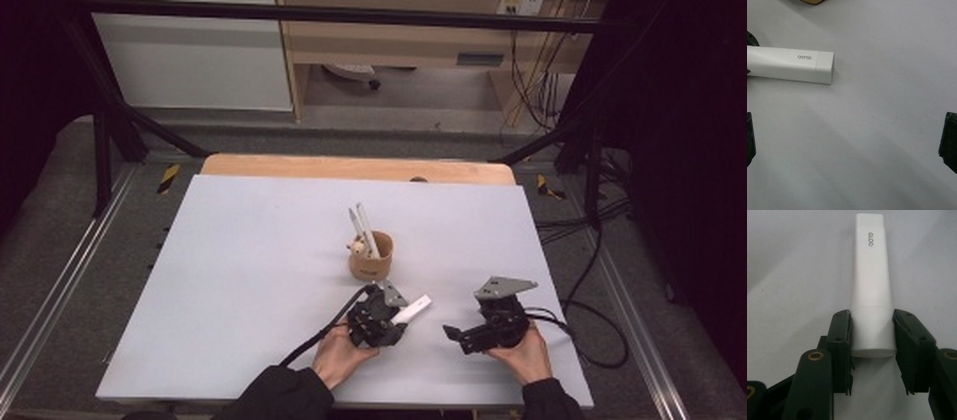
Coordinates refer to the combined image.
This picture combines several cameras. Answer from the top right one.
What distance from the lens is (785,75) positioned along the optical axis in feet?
0.482

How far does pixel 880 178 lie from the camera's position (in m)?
0.123

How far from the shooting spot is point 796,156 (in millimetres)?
125

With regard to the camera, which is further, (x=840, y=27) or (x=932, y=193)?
(x=840, y=27)

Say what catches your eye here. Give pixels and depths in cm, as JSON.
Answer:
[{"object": "white tube", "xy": [784, 65], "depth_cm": 14.1}]

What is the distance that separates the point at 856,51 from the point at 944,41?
3.14 inches

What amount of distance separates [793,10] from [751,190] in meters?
0.174

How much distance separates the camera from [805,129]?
13.5 cm

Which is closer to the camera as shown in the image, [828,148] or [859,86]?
[828,148]

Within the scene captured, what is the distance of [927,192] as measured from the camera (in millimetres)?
121

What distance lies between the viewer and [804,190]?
4.56 inches

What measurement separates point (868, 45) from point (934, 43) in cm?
5.9

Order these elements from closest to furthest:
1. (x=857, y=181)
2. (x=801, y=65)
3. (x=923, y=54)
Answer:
(x=857, y=181) < (x=801, y=65) < (x=923, y=54)

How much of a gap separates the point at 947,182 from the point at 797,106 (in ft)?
0.369

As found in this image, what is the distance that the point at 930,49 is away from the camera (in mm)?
177

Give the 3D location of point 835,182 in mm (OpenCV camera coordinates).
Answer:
(-10, 49, 120)

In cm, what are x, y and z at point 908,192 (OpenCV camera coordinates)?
(3.4, 5.3, 12.0)

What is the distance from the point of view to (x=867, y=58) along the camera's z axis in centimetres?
16.9
